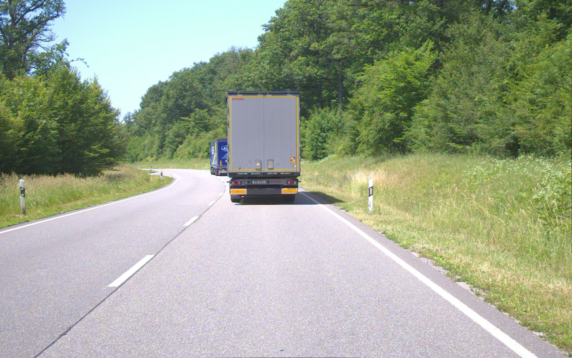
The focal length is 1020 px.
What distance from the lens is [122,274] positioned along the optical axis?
13656 millimetres

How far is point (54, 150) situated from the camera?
59160 millimetres

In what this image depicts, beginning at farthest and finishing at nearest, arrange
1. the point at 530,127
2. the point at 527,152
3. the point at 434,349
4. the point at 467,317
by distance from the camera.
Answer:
the point at 527,152 → the point at 530,127 → the point at 467,317 → the point at 434,349

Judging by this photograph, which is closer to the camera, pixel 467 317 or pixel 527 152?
pixel 467 317

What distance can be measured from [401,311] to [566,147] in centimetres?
2302

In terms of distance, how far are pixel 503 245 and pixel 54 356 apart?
12.4m

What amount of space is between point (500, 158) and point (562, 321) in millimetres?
28035

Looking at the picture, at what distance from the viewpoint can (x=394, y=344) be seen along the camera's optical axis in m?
8.56

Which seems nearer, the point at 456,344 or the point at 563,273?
the point at 456,344

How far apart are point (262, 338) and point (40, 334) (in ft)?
6.39

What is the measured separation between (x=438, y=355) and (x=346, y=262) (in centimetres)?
730

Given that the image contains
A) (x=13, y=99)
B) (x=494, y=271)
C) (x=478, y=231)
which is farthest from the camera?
(x=13, y=99)

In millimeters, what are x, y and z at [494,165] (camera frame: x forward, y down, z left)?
(35876, -350, -7411)

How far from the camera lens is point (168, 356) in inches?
314

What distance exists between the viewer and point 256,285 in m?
12.5

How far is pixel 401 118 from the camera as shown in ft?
212

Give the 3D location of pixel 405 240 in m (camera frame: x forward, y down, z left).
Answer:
(19.41, 1.24, -2.30)

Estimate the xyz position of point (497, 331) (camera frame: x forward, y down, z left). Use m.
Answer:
(9.31, 1.41, -1.95)

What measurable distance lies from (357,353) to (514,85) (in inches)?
1398

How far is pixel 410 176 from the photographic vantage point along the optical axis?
150ft

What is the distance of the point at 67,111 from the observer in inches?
2844

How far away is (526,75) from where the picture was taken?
42108mm

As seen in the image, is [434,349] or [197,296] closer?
[434,349]
